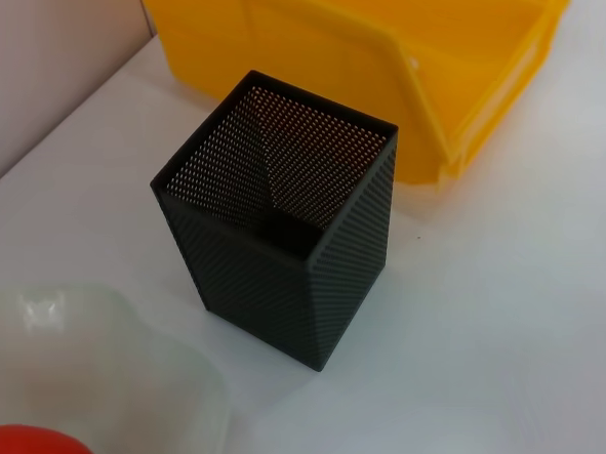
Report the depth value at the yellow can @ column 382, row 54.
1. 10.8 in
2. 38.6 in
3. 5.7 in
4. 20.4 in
1
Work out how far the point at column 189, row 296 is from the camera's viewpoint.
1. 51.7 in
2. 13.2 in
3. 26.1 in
2
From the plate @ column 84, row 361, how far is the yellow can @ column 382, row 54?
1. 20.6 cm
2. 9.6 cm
1
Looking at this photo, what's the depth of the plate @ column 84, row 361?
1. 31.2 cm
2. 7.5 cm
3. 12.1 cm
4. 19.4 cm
1
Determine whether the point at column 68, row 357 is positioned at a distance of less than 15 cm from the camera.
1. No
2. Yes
1
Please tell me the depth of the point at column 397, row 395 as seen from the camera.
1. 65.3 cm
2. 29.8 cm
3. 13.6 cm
2
